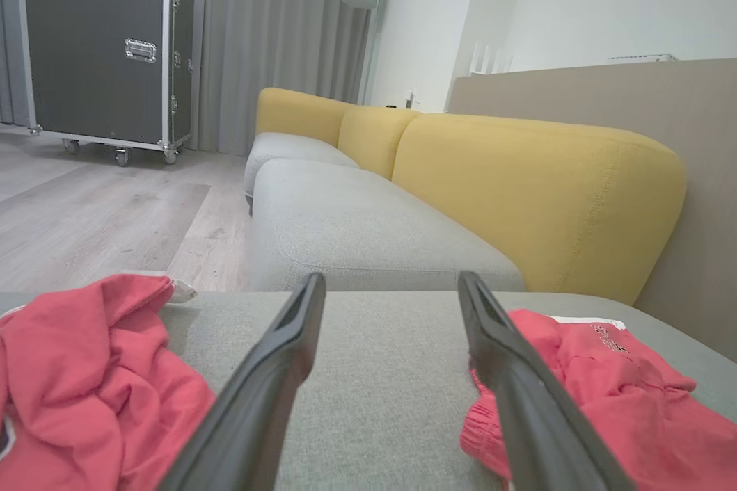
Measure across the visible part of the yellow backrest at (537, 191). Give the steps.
True span: about 41.2 cm
Edge pixels: (525, 280), (547, 122)
Span in pixels = sqrt((547 - 525)^2 + (280 - 122)^2) = 160 px
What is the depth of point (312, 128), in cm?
253.5
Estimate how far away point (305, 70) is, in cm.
307.7
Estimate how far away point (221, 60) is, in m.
2.823
